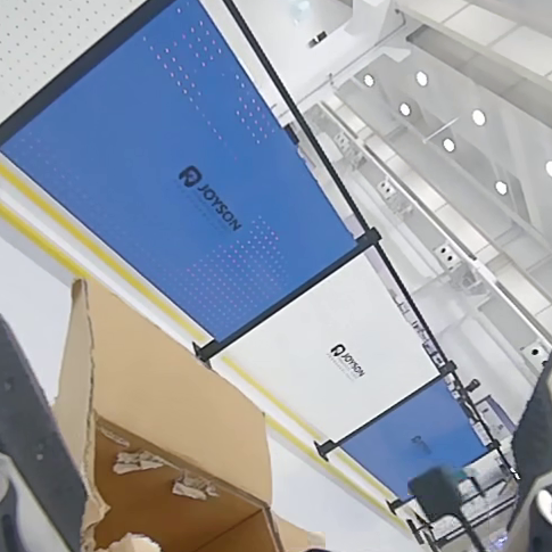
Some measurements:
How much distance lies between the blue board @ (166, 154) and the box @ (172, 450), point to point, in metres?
1.959m
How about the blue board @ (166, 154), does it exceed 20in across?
yes
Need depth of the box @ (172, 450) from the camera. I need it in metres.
0.502m
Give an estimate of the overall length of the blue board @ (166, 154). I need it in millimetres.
1389mm
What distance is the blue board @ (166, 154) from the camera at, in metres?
2.230m
